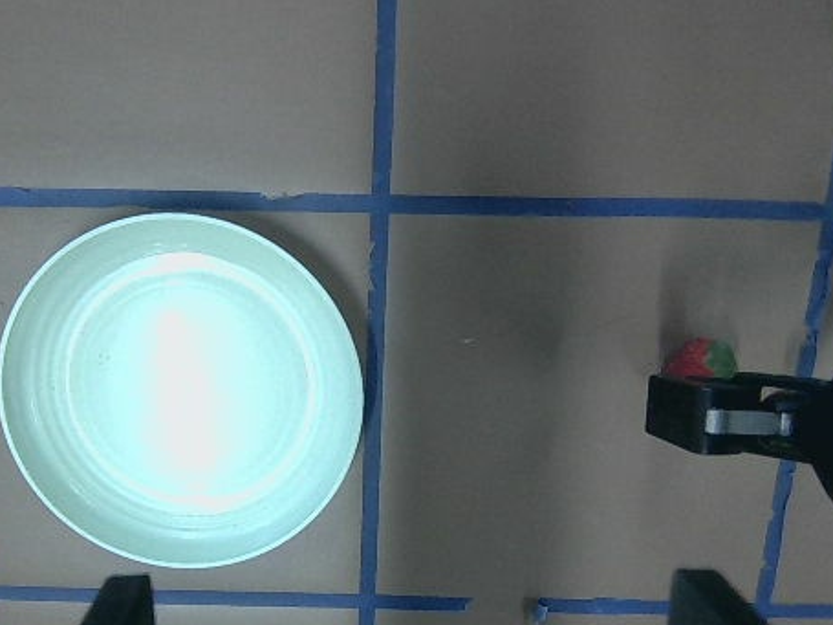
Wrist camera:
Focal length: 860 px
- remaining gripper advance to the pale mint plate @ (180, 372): 31.5 centimeters
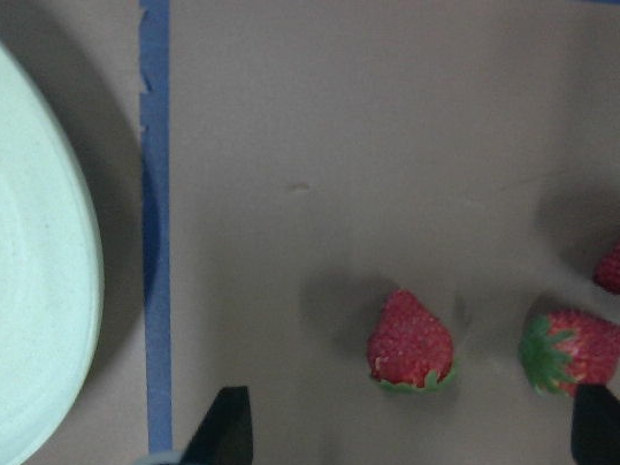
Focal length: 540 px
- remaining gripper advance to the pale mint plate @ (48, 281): 3.0 centimeters
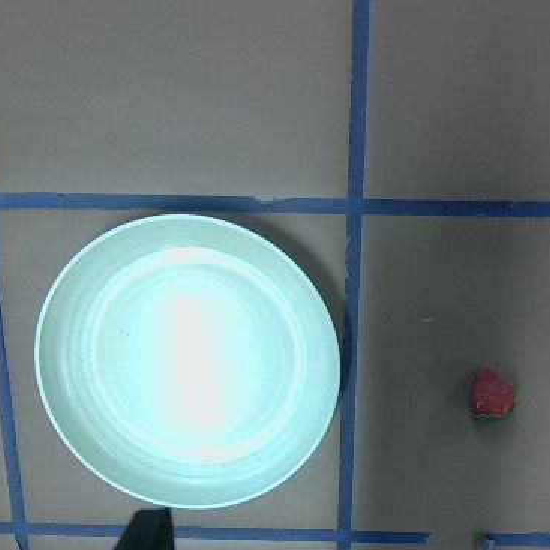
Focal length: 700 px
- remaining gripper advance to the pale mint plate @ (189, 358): 30.8 centimeters
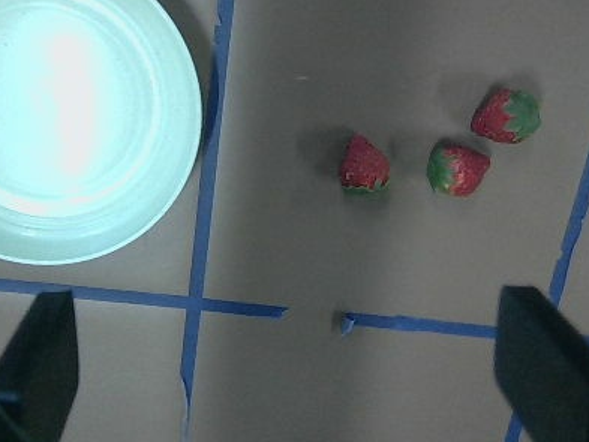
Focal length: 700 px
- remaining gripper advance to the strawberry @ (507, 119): 24.8 centimeters
